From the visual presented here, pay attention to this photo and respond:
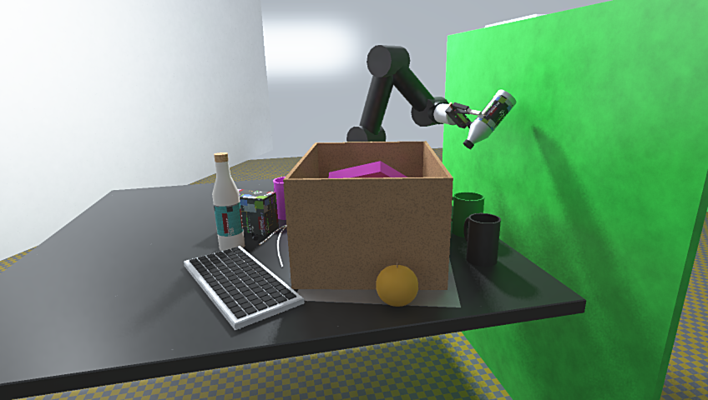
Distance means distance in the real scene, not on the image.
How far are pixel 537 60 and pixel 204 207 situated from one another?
1074 mm

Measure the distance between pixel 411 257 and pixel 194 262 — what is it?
0.47 metres

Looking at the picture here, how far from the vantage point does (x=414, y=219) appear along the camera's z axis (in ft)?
2.42

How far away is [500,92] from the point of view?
3.800 ft

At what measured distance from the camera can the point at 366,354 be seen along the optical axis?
160.5 centimetres

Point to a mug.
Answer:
(482,238)

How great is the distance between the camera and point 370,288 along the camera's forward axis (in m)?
0.78

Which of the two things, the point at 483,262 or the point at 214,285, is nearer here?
the point at 214,285

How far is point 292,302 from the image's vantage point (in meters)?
0.72

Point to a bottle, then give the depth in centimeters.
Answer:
(227, 206), 93.6 centimeters

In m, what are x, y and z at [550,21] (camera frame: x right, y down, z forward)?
(0.500, -0.456, 1.038)

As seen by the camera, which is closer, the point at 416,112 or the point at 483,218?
the point at 483,218

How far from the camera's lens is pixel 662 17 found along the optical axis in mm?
748

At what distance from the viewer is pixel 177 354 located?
61.6 cm

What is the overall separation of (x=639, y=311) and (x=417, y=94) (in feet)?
2.87

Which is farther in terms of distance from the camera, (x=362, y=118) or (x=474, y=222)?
(x=362, y=118)

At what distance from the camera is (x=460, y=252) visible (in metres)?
0.93

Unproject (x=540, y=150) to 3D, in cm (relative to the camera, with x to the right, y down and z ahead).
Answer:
(51.2, -13.6, 111.9)

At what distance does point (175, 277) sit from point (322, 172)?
0.46 m
